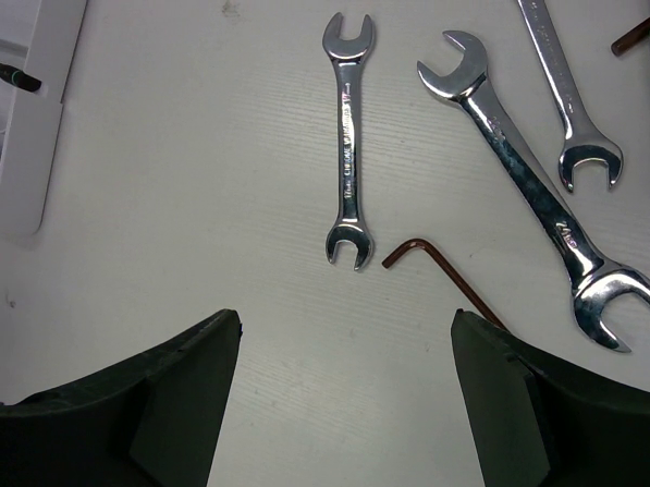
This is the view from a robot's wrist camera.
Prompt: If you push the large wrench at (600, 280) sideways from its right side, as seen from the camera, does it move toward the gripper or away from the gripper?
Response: Toward the gripper.

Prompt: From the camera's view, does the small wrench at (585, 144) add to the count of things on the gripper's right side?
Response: Yes.

